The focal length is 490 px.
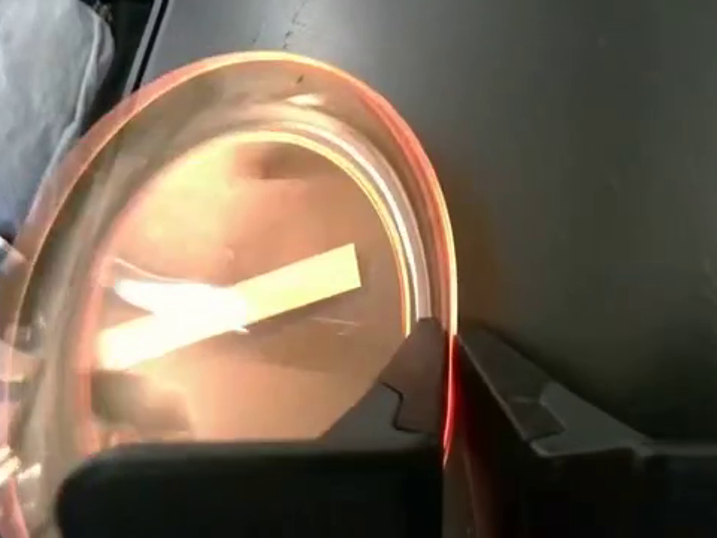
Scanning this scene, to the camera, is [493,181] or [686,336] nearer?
[686,336]

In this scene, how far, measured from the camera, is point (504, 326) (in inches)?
3.94

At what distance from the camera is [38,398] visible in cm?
16.6

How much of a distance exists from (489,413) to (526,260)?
0.122 ft

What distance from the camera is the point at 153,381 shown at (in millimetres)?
157

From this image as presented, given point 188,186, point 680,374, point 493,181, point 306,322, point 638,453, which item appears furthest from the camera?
point 188,186

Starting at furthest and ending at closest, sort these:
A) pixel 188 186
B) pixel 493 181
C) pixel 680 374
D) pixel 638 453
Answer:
1. pixel 188 186
2. pixel 493 181
3. pixel 680 374
4. pixel 638 453

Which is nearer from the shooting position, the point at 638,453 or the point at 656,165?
the point at 638,453

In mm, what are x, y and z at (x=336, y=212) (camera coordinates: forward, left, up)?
(135, 6, 15)

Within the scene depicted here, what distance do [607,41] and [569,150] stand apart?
0.083 feet

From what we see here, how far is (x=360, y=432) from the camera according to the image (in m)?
0.061

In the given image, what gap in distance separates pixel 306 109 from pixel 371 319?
0.213ft

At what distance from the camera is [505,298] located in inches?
3.99

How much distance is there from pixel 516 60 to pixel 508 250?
0.046 meters

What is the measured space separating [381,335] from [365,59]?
0.264ft

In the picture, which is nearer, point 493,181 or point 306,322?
point 493,181

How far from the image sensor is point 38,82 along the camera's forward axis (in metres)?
0.658

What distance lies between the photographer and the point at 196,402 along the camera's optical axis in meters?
0.147

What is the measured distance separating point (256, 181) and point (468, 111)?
69 millimetres

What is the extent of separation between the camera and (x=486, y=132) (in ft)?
0.370

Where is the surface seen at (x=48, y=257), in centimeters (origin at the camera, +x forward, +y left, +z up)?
(17.1, 10.3, 0.4)

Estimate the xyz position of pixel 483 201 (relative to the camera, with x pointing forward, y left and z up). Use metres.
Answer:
(0.110, -0.029, 0.016)

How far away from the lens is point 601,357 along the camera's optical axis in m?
0.088
